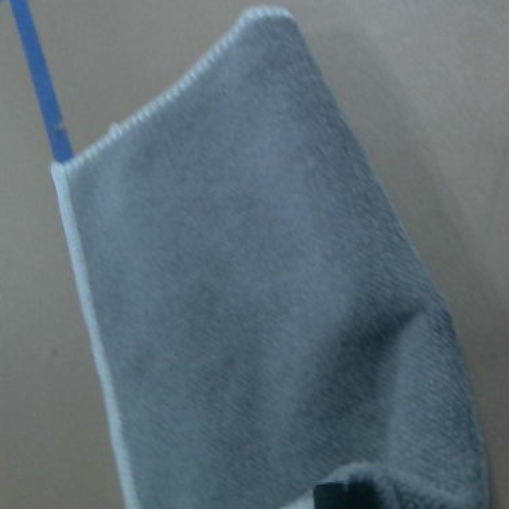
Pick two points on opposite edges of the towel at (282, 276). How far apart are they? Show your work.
Physical size ≈ 13.2 cm
Opposite edges: (86, 320), (412, 248)
Size in the image = sqrt((412 - 86)^2 + (320 - 248)^2) = 334 px
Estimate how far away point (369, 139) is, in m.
0.239
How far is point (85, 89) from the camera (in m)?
0.294
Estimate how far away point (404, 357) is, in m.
0.201
